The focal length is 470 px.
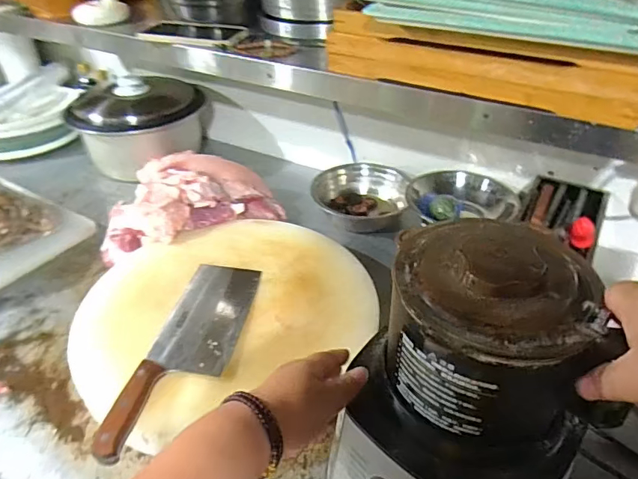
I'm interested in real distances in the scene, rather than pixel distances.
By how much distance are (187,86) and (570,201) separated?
829 mm

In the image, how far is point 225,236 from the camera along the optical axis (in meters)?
0.790

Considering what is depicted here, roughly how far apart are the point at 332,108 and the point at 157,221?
0.433 m

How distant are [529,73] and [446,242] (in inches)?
10.91

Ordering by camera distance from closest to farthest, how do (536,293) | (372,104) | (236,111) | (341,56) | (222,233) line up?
(536,293) < (341,56) < (222,233) < (372,104) < (236,111)

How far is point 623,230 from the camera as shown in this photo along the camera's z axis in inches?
41.16

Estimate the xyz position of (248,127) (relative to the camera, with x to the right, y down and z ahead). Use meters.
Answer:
(-0.167, -0.267, 1.122)

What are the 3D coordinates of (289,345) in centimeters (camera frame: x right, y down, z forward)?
(-3.8, 13.8, 61.2)

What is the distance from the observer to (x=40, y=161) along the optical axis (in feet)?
3.747

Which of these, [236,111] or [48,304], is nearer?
[48,304]

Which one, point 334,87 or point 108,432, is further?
point 334,87

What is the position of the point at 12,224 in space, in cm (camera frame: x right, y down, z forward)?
(-51.8, -2.5, 79.4)

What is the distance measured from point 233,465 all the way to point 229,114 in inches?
38.28

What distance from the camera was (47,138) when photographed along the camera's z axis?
3.727 ft

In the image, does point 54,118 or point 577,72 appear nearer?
point 577,72

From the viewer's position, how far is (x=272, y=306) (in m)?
0.667

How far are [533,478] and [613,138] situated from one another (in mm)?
359

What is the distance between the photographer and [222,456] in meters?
0.269

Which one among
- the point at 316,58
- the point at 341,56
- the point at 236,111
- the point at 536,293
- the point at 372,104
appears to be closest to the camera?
the point at 536,293

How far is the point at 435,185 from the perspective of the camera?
855 millimetres

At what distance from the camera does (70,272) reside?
0.795 meters

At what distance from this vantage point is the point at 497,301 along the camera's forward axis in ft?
0.956

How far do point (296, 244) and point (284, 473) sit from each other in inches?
13.91
